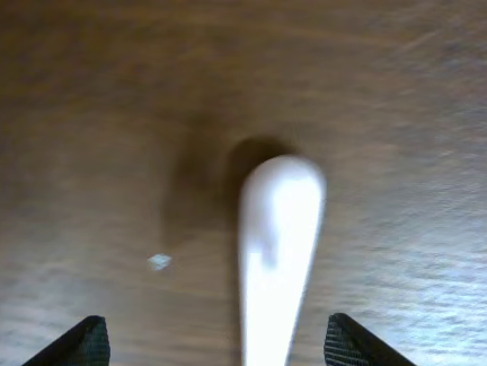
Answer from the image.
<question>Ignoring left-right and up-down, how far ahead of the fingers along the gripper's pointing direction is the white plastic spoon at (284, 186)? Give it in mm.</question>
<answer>23 mm more.</answer>
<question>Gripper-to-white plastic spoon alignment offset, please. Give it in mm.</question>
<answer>Just 19 mm to the right and 32 mm up.</answer>
